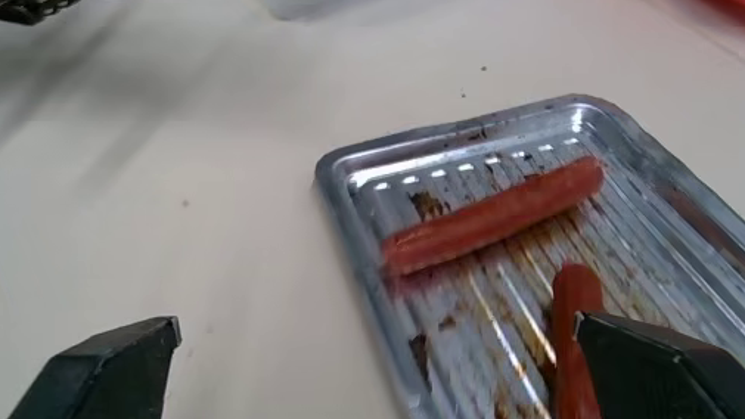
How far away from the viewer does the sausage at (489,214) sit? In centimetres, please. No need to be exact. 21
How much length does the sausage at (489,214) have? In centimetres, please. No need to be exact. 9
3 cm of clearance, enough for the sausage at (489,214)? yes
